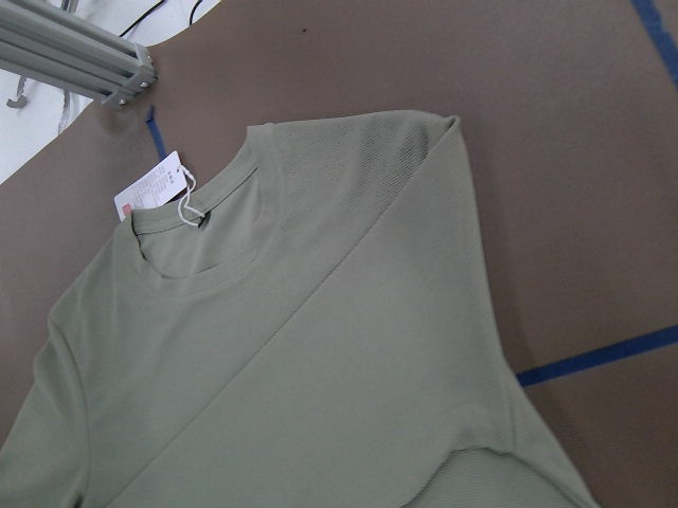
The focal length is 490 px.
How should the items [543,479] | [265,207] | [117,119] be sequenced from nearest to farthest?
[543,479], [265,207], [117,119]

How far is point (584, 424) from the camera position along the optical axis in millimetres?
314

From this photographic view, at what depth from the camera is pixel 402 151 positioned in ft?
1.231

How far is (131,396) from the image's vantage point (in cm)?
50.1

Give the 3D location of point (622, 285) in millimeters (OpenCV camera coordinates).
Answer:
(177, 21, 308)

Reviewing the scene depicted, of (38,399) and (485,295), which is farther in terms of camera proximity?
(38,399)

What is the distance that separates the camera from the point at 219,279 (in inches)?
17.82

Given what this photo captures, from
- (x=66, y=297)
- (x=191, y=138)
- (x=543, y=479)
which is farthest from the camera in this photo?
(x=66, y=297)

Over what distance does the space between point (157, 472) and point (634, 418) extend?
42.0 centimetres

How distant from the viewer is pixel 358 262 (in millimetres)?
388

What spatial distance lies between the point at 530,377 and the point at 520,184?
0.131 meters

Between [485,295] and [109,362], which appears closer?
[485,295]

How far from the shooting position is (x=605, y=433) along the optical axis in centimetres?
30.8

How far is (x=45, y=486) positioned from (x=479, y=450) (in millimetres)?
508

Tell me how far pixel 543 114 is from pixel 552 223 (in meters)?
0.074

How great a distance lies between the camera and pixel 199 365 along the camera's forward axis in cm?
46.1

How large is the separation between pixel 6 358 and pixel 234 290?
36.6cm

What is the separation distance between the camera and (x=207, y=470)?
453mm

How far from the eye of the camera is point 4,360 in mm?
605

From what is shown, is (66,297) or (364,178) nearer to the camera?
(364,178)

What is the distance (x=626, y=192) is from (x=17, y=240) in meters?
0.643

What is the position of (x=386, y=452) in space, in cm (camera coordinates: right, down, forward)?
(3.5, 15.2, 37.1)

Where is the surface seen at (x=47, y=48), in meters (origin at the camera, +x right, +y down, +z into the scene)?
(-0.240, -0.168, 0.400)
